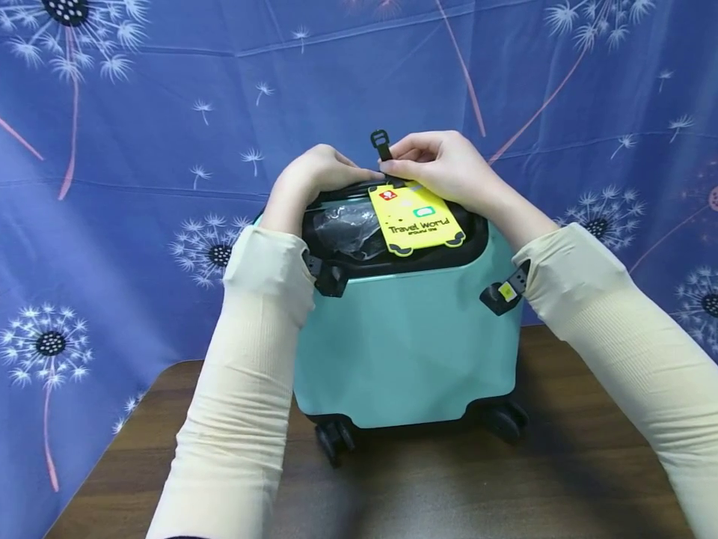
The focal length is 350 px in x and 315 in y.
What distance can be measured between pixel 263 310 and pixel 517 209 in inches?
8.58

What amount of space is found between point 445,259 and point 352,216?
104mm

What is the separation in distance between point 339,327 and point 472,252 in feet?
0.562

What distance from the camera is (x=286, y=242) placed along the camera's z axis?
27.3 centimetres

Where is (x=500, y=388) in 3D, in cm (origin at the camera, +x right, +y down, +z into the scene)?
(18.9, 17.7, 45.6)

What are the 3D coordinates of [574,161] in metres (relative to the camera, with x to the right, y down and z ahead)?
(0.323, -0.179, 0.503)

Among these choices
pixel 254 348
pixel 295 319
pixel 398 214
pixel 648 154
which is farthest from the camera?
pixel 648 154

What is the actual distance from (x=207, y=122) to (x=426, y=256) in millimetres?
358

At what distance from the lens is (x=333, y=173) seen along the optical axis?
0.325 m

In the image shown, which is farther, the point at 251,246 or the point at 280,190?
the point at 280,190

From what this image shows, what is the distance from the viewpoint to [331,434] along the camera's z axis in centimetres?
52.1

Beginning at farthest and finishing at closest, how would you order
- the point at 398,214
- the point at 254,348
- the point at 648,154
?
the point at 648,154
the point at 398,214
the point at 254,348

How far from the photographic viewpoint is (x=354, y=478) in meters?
0.498

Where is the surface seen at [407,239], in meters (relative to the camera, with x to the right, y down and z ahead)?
(0.041, -0.029, 0.292)

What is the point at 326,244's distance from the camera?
34.2cm

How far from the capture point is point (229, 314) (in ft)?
0.863

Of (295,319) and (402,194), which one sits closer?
(295,319)

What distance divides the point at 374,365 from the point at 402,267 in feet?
0.511

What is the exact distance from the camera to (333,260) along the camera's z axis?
1.181 feet

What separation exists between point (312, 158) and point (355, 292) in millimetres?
152

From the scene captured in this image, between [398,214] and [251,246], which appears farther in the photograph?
[398,214]

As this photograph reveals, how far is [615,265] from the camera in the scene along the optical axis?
9.12 inches

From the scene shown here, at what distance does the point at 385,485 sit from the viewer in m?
0.482
